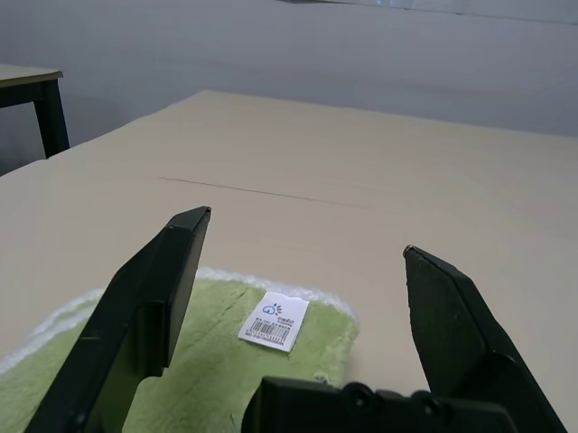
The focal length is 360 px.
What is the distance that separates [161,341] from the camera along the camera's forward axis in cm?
8.5

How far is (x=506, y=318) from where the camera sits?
0.27 meters

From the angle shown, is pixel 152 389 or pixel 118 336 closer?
pixel 118 336

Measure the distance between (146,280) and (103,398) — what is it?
0.03 meters

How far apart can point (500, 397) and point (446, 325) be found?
0.02 metres

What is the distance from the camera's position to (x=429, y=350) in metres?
0.10

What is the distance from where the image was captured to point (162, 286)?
3.31 inches

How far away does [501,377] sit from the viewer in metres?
0.08

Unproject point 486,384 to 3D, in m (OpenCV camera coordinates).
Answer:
(0.045, 0.038, 0.081)

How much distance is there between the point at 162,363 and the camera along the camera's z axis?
0.09 metres

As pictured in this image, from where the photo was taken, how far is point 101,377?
63mm

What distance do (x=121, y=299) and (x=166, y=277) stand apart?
1.1 cm

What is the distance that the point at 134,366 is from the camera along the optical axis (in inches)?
3.11

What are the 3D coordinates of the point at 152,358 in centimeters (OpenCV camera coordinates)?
(-3.3, 3.4, 8.7)

